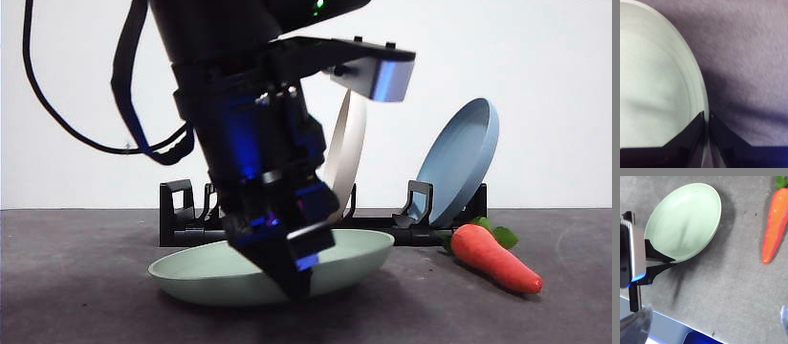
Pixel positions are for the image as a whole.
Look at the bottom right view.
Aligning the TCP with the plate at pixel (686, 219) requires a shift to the left.
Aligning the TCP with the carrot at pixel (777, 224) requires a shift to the right.
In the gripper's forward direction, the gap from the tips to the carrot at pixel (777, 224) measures 22.4 centimetres.
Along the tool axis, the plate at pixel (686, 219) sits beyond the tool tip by 33.7 centimetres.
